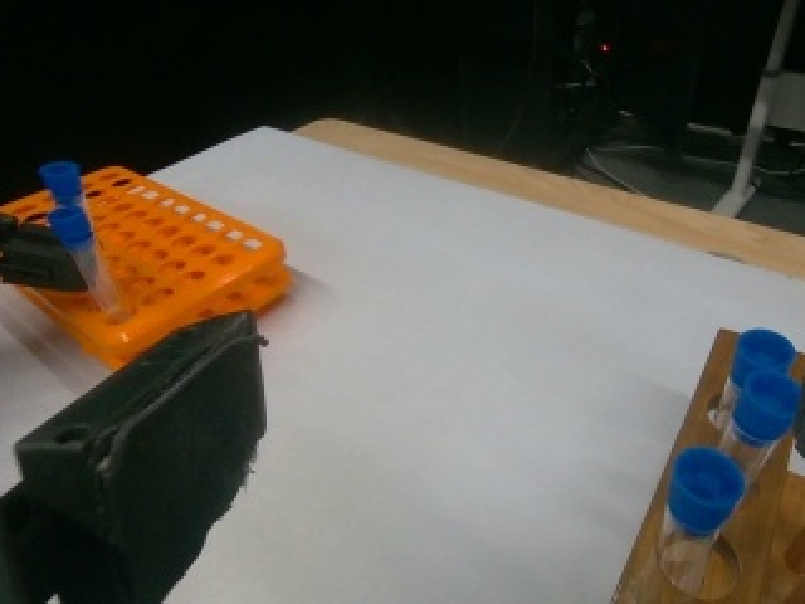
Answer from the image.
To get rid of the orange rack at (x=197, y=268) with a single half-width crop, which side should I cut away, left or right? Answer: Left
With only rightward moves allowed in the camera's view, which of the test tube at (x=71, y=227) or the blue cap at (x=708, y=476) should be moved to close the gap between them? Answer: The test tube
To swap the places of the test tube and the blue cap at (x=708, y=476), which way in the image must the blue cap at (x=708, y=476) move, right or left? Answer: Left
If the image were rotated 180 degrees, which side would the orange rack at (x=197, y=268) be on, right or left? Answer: Right
